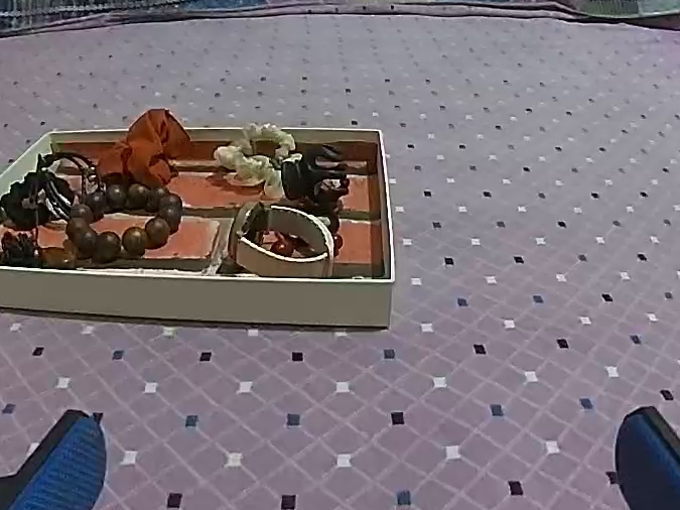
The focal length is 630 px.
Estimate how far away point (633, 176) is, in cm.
58.4
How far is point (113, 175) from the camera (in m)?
0.513
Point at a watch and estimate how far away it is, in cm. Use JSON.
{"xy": [256, 221], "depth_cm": 43.1}
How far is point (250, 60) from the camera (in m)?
0.893
